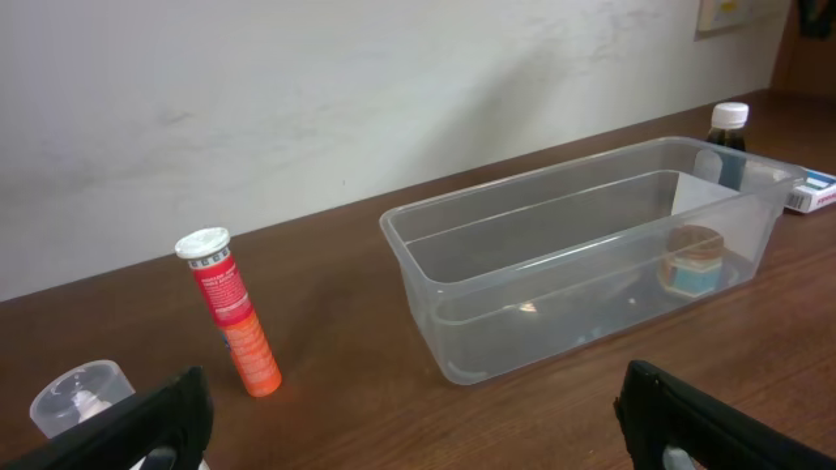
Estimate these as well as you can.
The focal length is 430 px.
Question: How distant is the box located at [506, 308] from the gripper fingertips?
Options: 210.3cm | 19.9cm | 43.7cm | 95.9cm
Answer: 19.9cm

Question: sideways offset the small jar located at [692, 261] vs gripper
Options: left 21.7cm | right 21.7cm
Answer: right 21.7cm

Question: How much does the wrist need to advance for the fingertips to be even with the small jar located at [692, 261]?
Options: 9.5cm | 33.4cm | 14.5cm | 22.0cm
Answer: 22.0cm

